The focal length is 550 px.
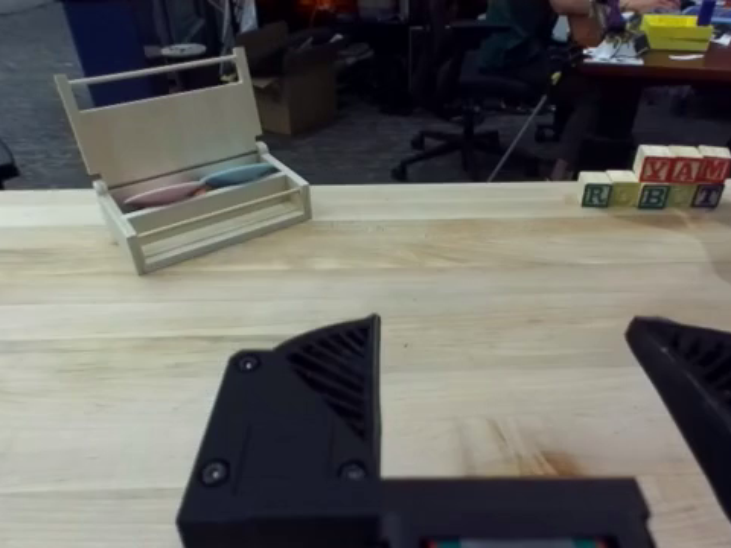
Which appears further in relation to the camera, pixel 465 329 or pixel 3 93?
pixel 3 93

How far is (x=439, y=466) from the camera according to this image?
1.146 feet

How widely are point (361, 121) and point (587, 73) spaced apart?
2.45m

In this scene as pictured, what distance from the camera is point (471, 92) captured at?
8.303ft

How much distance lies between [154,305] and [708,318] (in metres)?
0.48

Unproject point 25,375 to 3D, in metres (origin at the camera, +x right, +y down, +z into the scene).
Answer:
(-0.259, 0.077, 0.431)

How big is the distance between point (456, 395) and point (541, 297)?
5.71 inches

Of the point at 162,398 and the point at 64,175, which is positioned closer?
the point at 162,398

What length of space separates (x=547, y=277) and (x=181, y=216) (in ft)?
1.20

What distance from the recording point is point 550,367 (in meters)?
0.42

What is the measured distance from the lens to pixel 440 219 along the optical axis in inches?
24.19

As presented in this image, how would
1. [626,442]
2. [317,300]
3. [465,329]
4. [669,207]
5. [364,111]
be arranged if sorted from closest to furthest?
[626,442], [465,329], [317,300], [669,207], [364,111]

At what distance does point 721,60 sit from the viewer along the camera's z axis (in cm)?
159.0

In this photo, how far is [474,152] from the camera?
118.99 inches

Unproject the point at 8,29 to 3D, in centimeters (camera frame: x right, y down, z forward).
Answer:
(-336.7, -230.7, 537.3)

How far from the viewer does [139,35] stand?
2.82 m

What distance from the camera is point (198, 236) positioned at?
22.41 inches

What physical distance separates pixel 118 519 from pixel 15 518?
6.1 cm

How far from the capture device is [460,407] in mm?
389

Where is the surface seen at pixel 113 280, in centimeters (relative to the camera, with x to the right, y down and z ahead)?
(-23.8, 0.7, 53.3)

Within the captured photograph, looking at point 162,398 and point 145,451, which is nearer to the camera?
point 145,451

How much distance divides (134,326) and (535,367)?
0.33 m

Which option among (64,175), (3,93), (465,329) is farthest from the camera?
(3,93)
